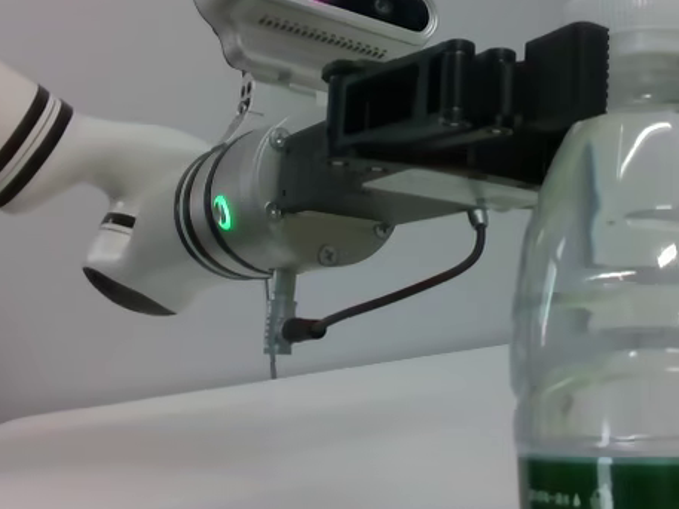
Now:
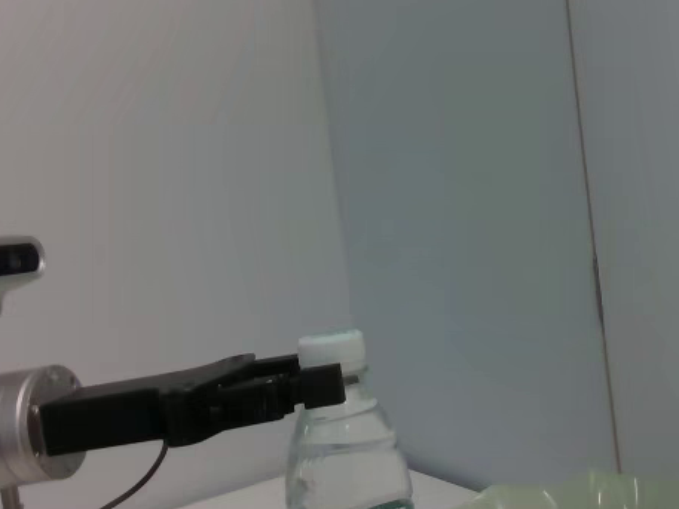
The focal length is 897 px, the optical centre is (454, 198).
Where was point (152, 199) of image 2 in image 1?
[471, 27]
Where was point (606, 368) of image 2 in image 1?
out of view
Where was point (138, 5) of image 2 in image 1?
out of view
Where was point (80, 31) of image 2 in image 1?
out of view
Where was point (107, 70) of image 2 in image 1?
out of view
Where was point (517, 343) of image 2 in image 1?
out of view
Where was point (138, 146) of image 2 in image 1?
out of view
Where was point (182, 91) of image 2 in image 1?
out of view
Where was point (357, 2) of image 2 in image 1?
out of view
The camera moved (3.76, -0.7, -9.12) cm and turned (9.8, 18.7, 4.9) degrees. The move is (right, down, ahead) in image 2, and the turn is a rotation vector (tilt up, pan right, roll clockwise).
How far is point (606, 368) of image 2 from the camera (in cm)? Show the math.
Match in image 1: out of view, so can't triangulate
Estimated depth: about 67.3 cm
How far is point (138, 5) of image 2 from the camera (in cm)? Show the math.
Match in image 1: out of view, so can't triangulate
Estimated depth: about 86.2 cm
